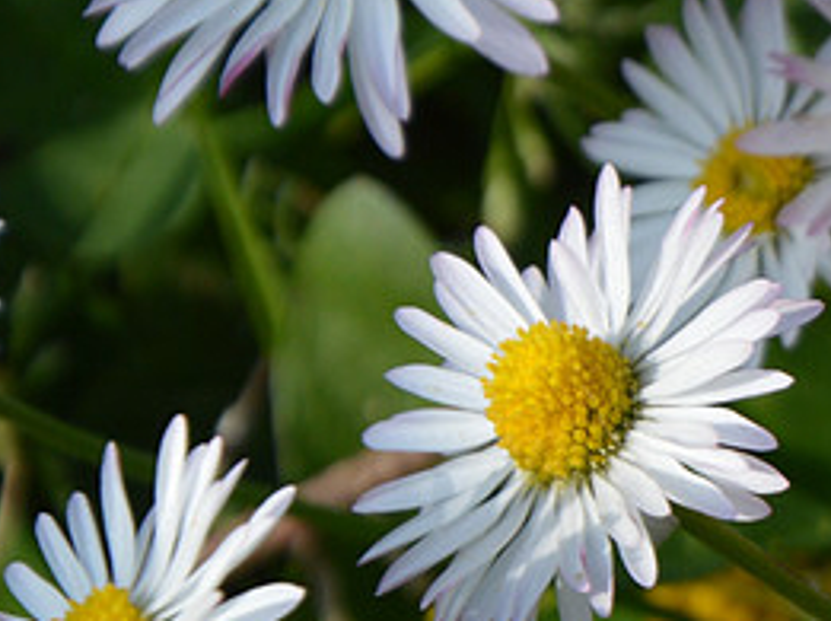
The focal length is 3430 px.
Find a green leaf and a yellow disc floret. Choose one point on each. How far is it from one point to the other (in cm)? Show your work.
Green leaf: at (345, 323), depth ≈ 19.1 cm
Yellow disc floret: at (561, 399), depth ≈ 15.4 cm
Difference in the image plane ≈ 1.5 cm
Depth difference = 19.1 - 15.4 = 3.7 cm
Straight-line distance = √(difference in the image plane² + depth difference²) = √(1.5² + 3.7²) = 4.0 cm
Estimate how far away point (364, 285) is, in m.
0.191
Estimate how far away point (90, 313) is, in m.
0.219
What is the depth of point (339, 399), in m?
0.190
